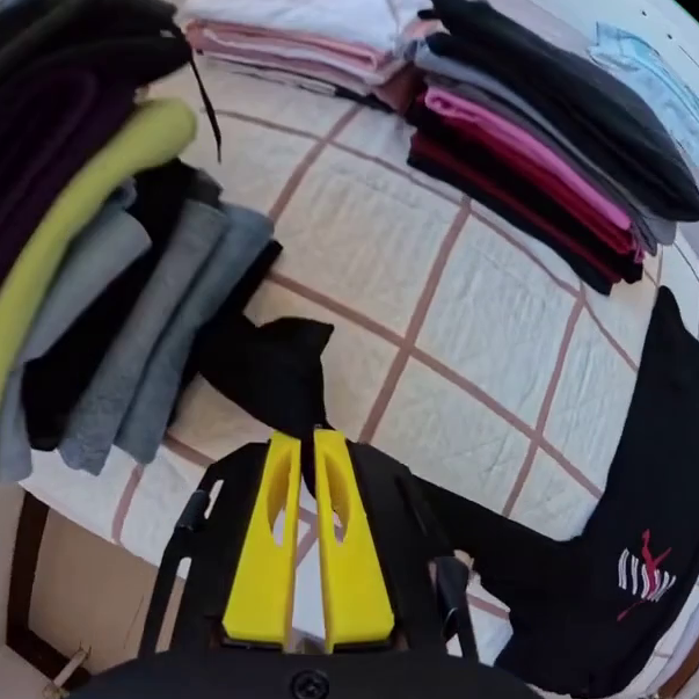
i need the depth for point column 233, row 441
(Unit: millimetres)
275 millimetres
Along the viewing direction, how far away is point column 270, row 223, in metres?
0.273 metres
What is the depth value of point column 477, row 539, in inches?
11.0 inches
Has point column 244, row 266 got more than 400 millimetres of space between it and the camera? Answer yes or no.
no
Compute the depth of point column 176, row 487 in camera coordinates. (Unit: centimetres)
25.7 centimetres
